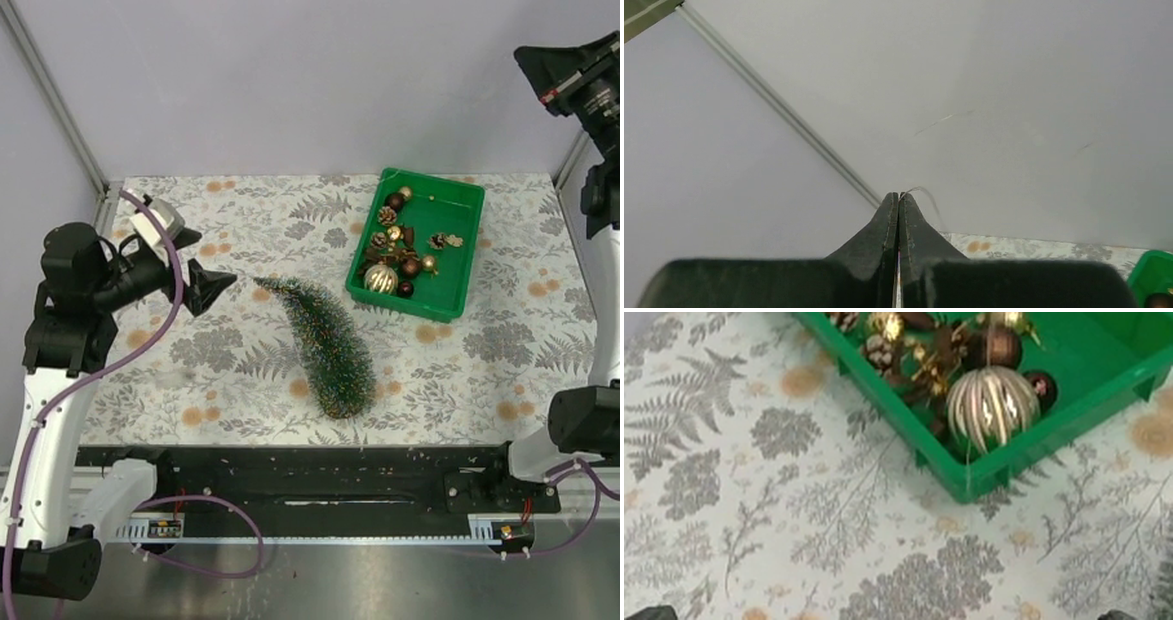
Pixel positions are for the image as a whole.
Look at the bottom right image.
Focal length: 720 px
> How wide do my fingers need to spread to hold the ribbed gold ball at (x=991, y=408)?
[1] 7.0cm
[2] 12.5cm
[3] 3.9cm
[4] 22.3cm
1
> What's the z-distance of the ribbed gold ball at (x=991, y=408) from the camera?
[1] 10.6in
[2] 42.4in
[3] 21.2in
3
